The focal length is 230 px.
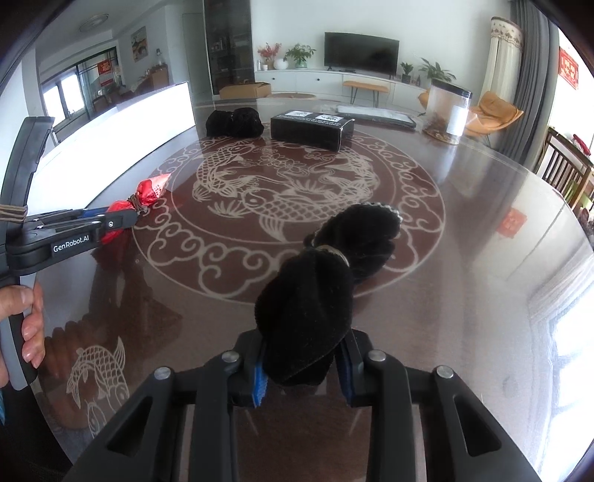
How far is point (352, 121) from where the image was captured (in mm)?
263

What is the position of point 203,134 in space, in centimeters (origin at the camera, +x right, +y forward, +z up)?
(-16.8, 33.0, 20.7)

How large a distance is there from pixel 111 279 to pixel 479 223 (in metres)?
0.355

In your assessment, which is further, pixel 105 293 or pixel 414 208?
pixel 414 208

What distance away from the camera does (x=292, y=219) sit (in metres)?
0.183

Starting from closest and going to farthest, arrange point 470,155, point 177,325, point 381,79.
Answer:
point 177,325
point 470,155
point 381,79

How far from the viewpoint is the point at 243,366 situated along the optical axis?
0.241 ft

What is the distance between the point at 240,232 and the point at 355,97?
270.1 cm

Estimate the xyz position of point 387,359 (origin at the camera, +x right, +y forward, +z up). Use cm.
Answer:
(3.2, 7.3, -3.9)

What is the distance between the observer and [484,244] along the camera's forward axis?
165 millimetres

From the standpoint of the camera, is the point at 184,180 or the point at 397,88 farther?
the point at 397,88

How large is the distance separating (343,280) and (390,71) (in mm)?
2949

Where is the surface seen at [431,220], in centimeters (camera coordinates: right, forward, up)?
(12.1, 18.4, 3.1)

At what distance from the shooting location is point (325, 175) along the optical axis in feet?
0.738

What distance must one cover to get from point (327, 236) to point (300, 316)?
0.176 feet

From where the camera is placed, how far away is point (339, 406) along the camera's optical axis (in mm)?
97

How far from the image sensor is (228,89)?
2302 mm

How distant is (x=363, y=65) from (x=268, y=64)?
4.125 ft

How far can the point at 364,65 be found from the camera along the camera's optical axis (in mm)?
1919

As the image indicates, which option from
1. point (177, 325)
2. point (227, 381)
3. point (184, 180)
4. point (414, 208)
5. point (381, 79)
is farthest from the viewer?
point (381, 79)

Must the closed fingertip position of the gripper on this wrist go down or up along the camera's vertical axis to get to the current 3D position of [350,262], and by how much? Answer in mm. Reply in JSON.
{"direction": "up", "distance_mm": 32}

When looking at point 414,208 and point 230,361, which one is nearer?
point 230,361

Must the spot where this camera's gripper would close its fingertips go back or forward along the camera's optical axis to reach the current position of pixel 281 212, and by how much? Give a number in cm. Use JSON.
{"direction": "forward", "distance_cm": 5.9}

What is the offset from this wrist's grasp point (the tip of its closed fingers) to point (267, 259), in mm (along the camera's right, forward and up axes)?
(-24, 28, 33)

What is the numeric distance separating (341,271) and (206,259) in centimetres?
10.7

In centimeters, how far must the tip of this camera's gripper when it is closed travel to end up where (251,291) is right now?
3.7

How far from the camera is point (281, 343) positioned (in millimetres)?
76
